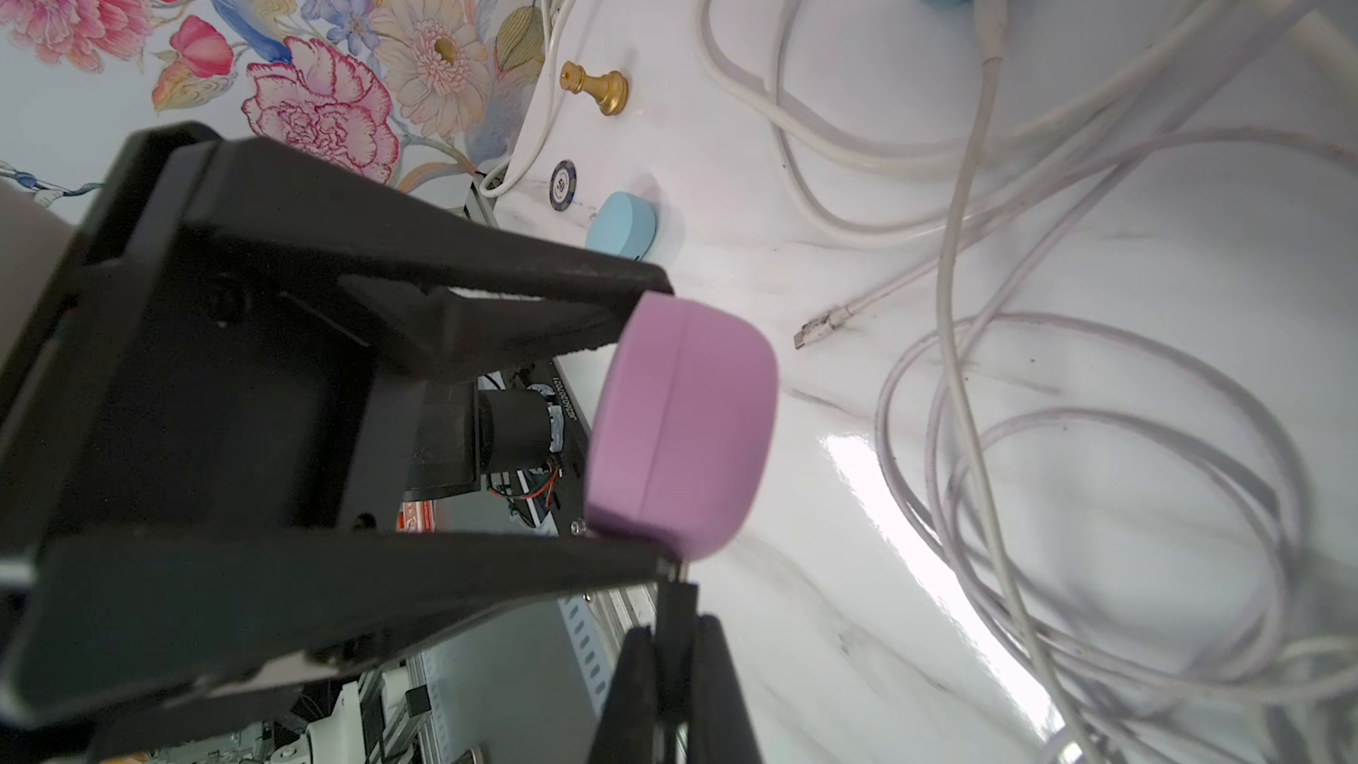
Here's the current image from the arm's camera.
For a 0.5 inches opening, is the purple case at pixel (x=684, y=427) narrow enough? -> Nope.
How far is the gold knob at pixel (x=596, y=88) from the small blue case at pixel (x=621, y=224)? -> 4.2 inches.
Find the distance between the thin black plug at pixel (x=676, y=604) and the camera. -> 3.3 inches.
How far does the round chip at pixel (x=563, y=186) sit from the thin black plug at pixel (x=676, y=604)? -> 16.3 inches.
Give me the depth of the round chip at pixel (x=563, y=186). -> 17.7 inches.
